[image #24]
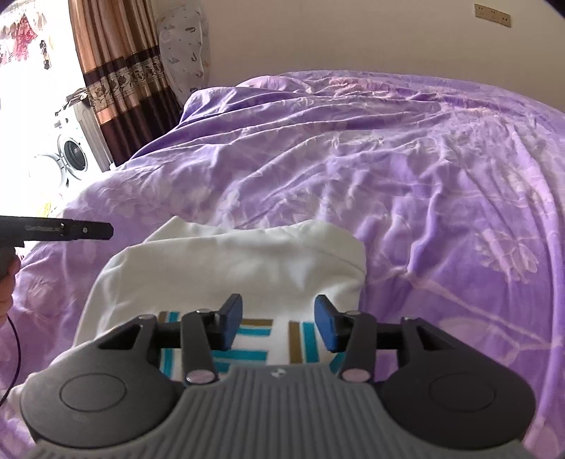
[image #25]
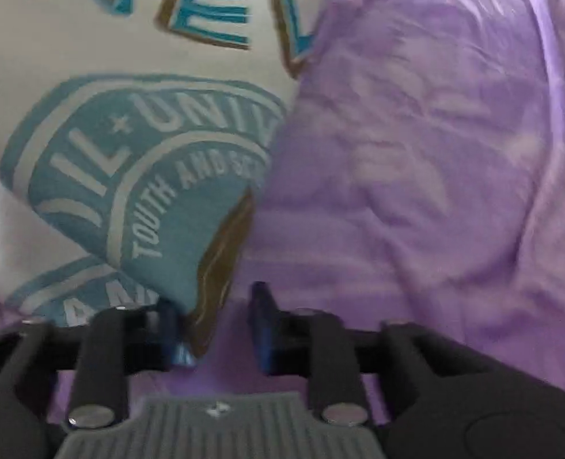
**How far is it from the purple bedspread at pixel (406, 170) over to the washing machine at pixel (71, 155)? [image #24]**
Around 231.9 cm.

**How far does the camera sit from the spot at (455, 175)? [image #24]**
Around 29.3 cm.

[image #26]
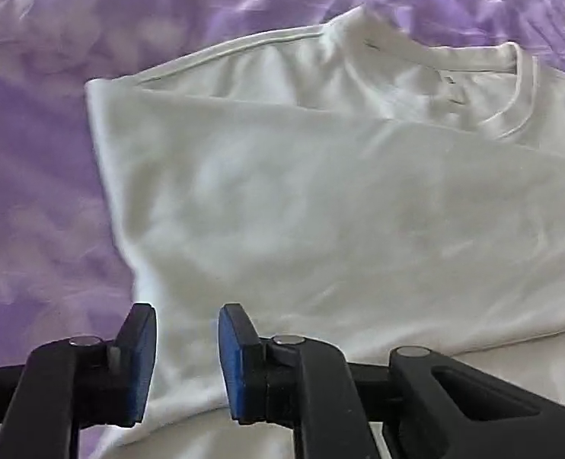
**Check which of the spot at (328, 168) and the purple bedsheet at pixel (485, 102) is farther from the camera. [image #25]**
The purple bedsheet at pixel (485, 102).

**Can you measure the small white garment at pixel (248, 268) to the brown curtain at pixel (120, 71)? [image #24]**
Around 151.8 cm.

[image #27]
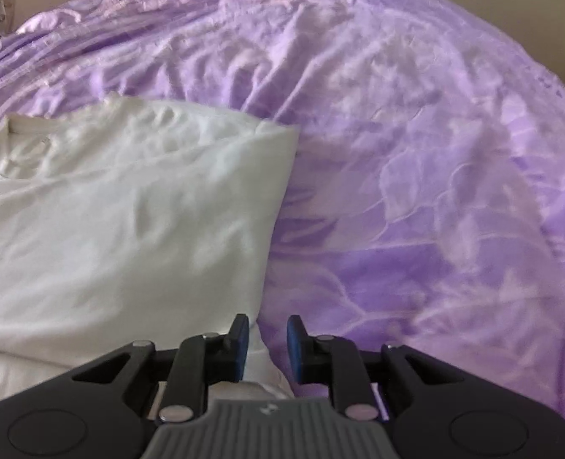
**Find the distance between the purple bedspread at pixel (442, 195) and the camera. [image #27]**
Around 24.1 cm.

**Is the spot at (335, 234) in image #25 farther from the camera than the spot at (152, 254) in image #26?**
No.

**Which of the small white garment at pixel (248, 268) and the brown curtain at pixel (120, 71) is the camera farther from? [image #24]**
The brown curtain.

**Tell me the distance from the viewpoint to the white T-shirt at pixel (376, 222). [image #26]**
Around 33.3 cm.

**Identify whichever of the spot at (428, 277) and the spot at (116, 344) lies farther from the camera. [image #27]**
The spot at (428, 277).

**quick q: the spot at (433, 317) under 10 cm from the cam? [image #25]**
No.

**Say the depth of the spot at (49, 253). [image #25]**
Around 14.5 cm.

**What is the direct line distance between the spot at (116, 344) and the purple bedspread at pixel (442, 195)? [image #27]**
Around 27.3 cm.

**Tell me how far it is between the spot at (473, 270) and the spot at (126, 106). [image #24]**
Around 161.0 cm.

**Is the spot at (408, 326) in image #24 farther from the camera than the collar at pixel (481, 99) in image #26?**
No.

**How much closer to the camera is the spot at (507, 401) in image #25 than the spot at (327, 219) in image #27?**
17.7 cm.

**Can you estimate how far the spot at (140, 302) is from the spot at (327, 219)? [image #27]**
Around 14.6 cm.

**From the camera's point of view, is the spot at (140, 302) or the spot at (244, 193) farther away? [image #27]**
The spot at (244, 193).

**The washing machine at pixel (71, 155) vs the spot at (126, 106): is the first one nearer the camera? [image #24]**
No.

